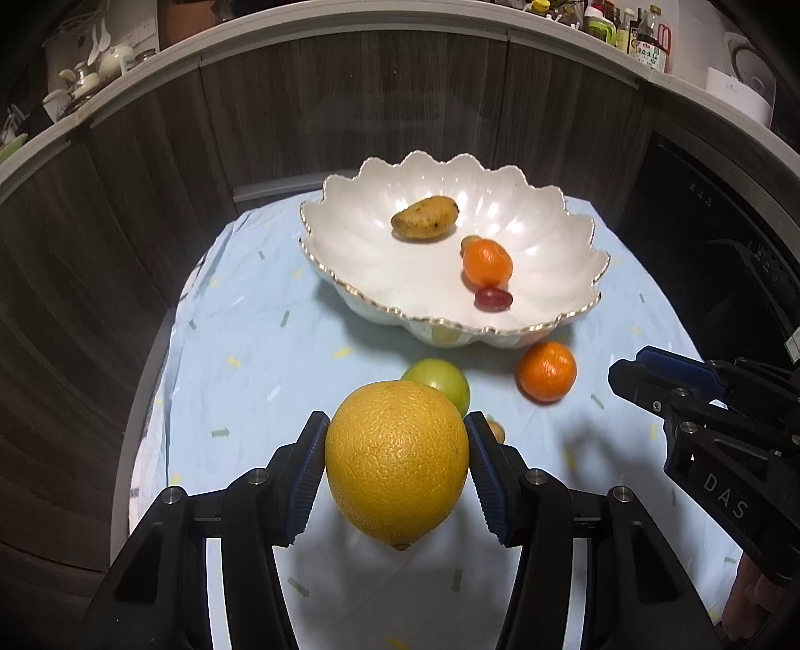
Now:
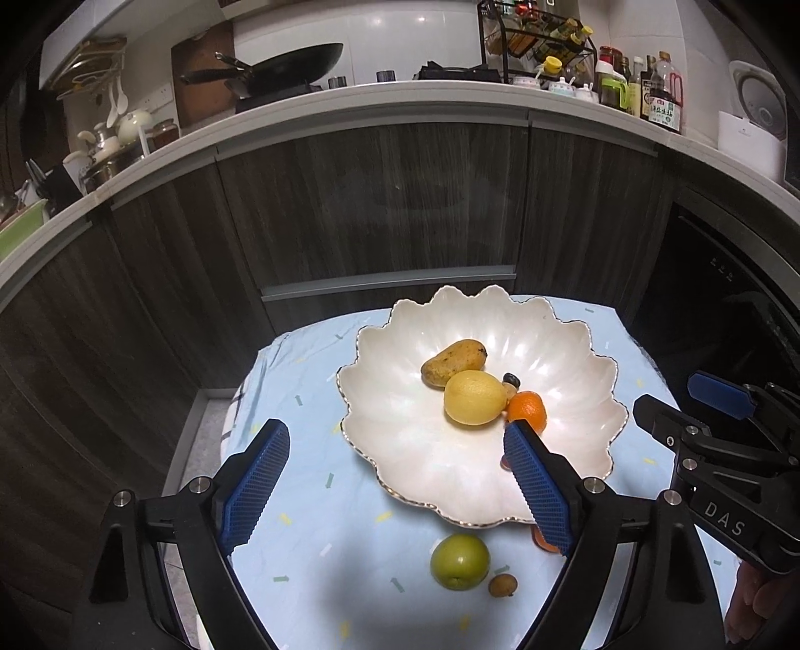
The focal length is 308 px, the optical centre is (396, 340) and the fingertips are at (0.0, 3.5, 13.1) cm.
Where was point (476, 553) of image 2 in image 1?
[452, 379]
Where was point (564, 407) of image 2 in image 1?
[540, 263]
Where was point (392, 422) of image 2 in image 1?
[359, 261]
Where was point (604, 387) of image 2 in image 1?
[580, 242]
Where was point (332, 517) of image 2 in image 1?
[285, 356]
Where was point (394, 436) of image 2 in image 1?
[360, 272]
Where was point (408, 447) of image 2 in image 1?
[374, 283]
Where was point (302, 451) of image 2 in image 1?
[260, 295]
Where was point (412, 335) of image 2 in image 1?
[382, 191]
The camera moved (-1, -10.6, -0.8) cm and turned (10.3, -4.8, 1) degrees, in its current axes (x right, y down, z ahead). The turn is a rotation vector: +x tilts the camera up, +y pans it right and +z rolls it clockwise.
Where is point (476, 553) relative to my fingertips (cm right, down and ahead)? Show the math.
Match in image 1: (452, 379)
Lens distortion: too large to triangulate
Depth by eye ≈ 18.2 cm
Right of the camera ≈ 6.0 cm
Down from the camera ≈ 15.8 cm
From the fingertips = (right, down, depth) - fingertips = (6.0, 15.8, 18.2) - (0.0, 3.5, 13.1) = (6.0, 12.3, 5.1) cm
Would the fingertips close on that exact spot? no
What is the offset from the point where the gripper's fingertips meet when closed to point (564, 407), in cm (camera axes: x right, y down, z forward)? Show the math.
Match in image 1: (540, 263)
Lens distortion: too large to triangulate
Depth by eye ≈ 29.8 cm
Right of the camera ≈ 18.6 cm
Down from the camera ≈ 7.4 cm
From the fingertips = (right, down, depth) - fingertips = (18.6, 7.4, 29.8) - (0.0, 3.5, 13.1) = (18.6, 3.9, 16.7) cm
Would the fingertips close on that exact spot? no
